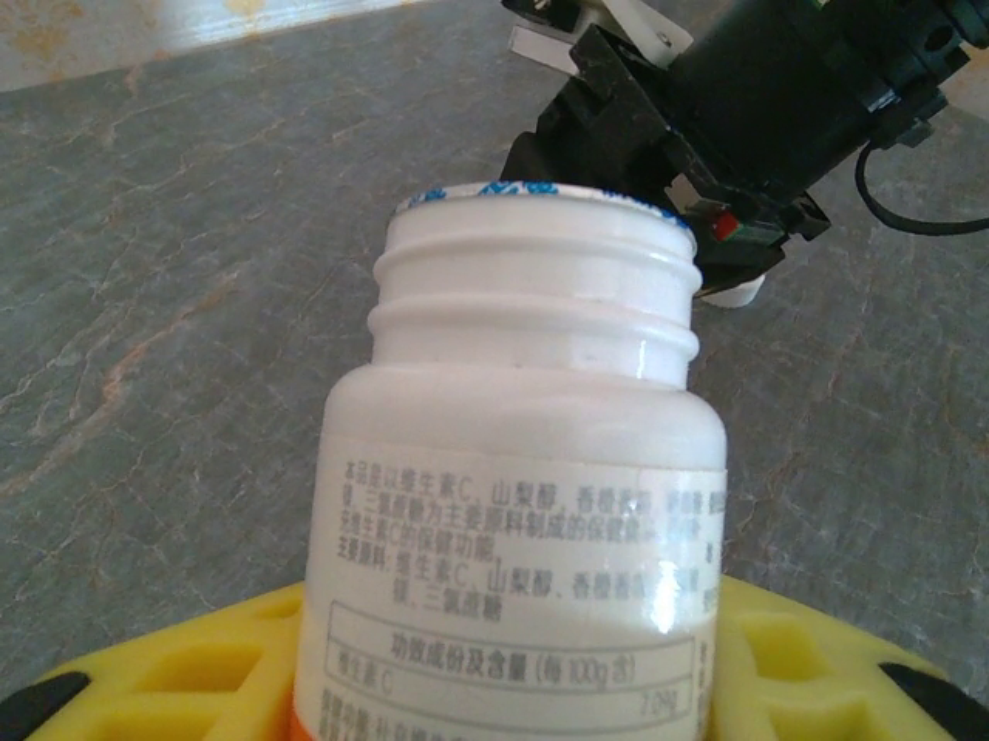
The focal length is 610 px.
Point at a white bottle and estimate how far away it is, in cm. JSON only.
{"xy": [526, 463], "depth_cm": 5.5}
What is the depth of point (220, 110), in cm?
40.5
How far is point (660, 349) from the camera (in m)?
0.064
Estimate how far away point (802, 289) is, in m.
0.345
